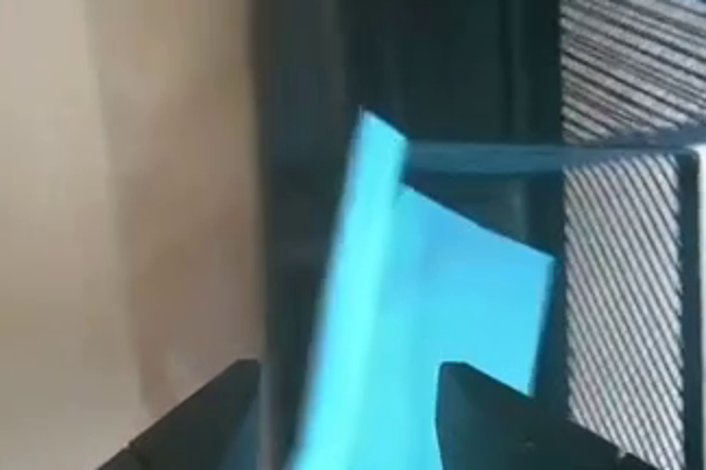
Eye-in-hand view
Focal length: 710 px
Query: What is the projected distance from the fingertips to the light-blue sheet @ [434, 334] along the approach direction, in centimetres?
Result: That'd be 8.9 cm.
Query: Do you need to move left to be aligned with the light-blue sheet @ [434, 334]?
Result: no
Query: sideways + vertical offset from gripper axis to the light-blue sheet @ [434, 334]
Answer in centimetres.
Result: Shift 3.0 cm to the right and 2.9 cm down.
